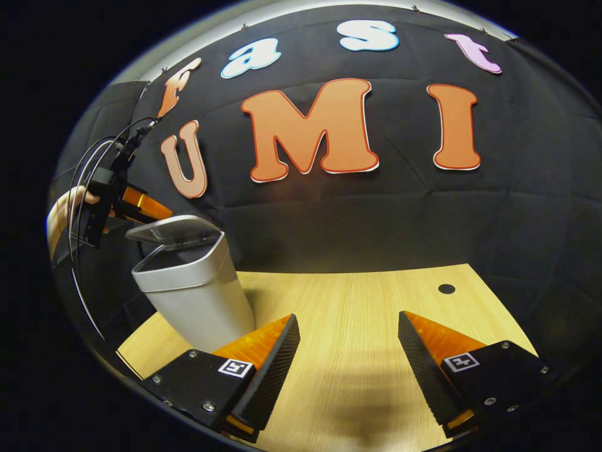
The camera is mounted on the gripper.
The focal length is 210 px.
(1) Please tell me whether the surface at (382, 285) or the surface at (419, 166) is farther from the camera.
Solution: Looks like the surface at (382, 285).
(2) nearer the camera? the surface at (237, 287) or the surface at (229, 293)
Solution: It's the surface at (229, 293).
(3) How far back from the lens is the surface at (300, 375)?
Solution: About 315 mm.
